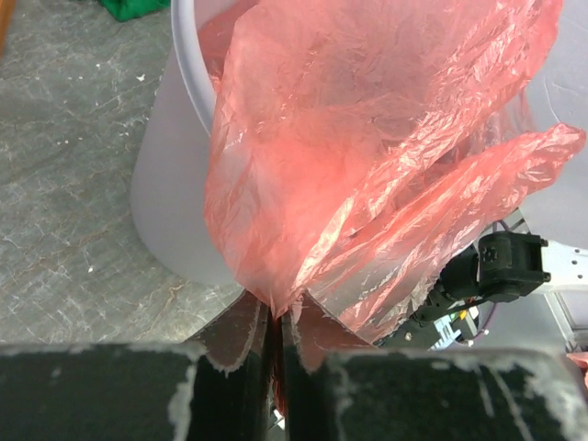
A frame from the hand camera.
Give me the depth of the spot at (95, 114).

About 411 mm.

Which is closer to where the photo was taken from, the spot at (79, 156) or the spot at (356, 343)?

The spot at (356, 343).

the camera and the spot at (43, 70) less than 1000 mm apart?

Yes.

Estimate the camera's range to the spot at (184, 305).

About 408 mm.

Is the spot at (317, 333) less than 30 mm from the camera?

No.

